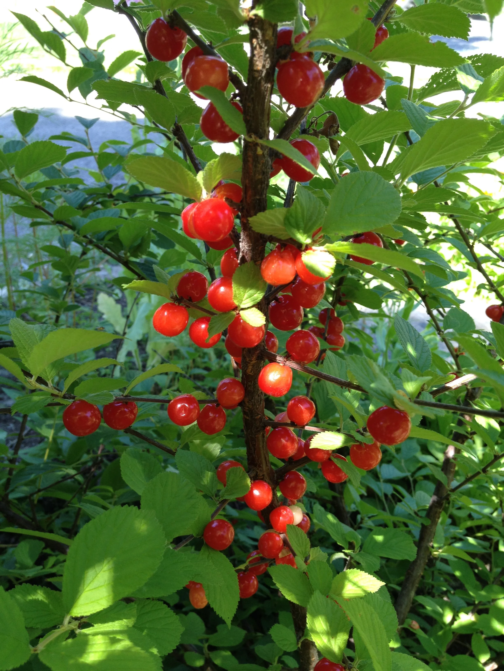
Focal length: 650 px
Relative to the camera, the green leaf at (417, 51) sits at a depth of 19.7cm.
